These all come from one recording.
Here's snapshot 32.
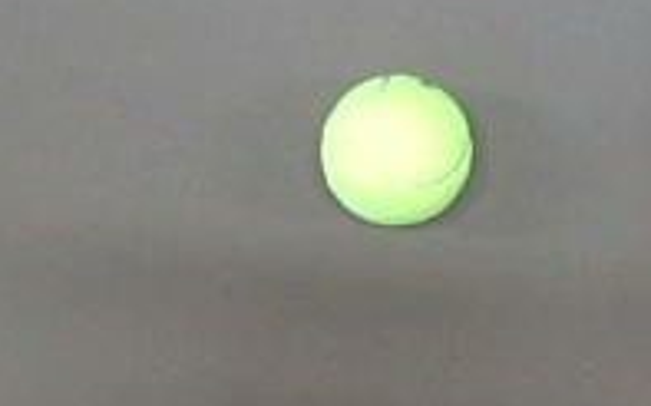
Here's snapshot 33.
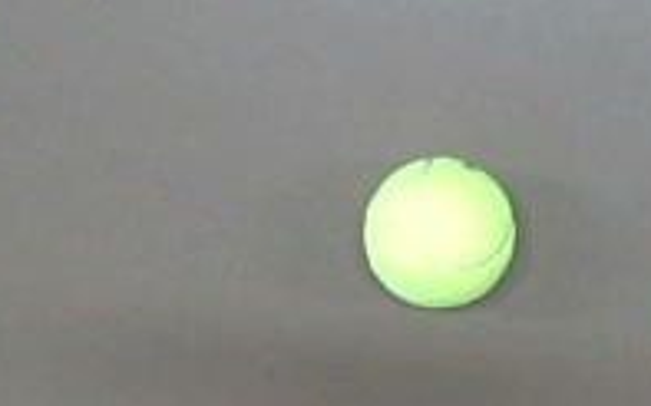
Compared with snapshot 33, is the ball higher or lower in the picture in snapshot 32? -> Higher.
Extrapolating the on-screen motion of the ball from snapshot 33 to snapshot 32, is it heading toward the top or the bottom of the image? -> The top.
